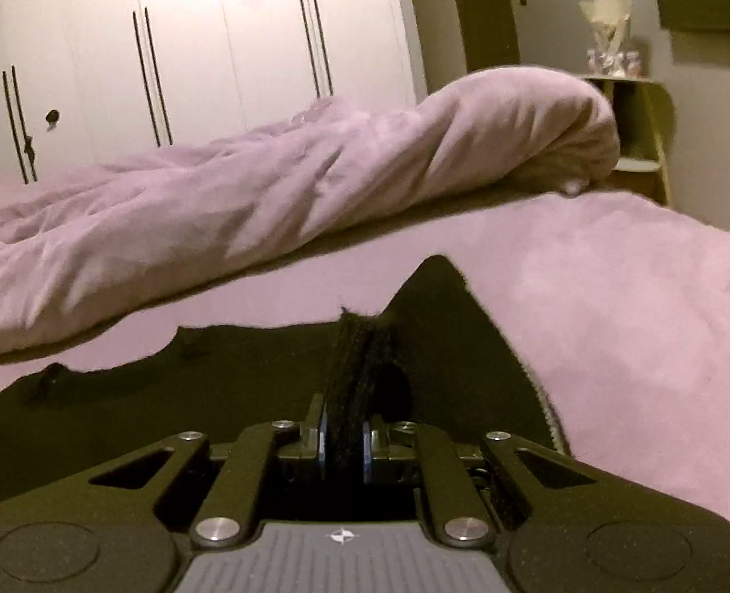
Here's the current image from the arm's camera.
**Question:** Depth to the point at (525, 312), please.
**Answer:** That's 11.2 inches.

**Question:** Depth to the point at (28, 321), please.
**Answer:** That's 14.4 inches.

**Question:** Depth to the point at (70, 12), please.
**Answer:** That's 52.5 inches.

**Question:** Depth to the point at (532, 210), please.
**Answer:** That's 18.6 inches.

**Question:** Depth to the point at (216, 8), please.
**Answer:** That's 60.6 inches.

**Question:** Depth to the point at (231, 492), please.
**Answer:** That's 2.5 inches.

